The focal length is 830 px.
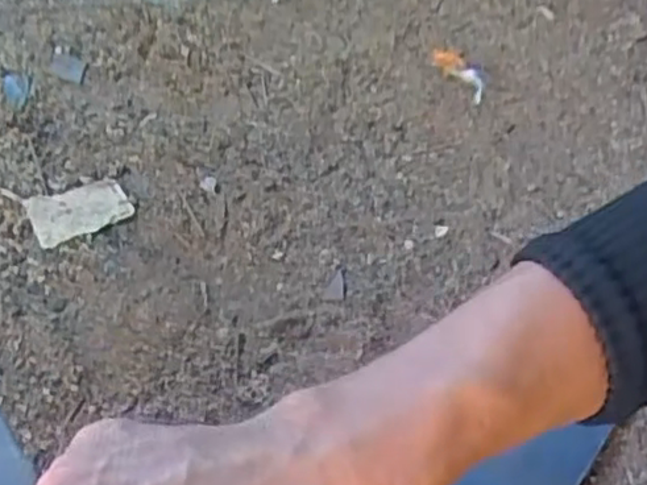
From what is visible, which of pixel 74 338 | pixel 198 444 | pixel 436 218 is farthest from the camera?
pixel 436 218

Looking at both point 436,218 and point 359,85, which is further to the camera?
point 359,85

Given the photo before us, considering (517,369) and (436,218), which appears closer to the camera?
(517,369)

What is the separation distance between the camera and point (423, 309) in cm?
65.6

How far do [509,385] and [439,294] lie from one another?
1.299ft

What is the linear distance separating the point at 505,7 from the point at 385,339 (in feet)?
1.781

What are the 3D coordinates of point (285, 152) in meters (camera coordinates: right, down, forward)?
(-0.036, -0.086, 0.791)

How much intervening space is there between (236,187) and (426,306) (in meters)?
0.213

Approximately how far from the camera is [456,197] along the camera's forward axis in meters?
0.749

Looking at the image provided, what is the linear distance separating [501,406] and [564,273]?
0.203 feet

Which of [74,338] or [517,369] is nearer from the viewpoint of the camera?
[517,369]

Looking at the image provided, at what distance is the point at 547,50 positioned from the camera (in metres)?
0.931

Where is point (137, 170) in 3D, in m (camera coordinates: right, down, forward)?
(-0.170, -0.066, 0.759)

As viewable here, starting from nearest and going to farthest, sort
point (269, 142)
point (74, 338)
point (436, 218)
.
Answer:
point (74, 338) → point (436, 218) → point (269, 142)

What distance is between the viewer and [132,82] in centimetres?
86.9

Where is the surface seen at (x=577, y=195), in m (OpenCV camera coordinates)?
(0.236, -0.043, 0.759)

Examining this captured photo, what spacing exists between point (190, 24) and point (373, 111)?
26.3 cm

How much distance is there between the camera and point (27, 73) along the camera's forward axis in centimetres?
86.6

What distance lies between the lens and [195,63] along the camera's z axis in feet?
2.963

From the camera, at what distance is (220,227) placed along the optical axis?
0.720 m

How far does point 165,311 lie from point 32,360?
0.102m

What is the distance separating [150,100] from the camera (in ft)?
2.766

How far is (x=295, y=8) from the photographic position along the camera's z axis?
998 mm
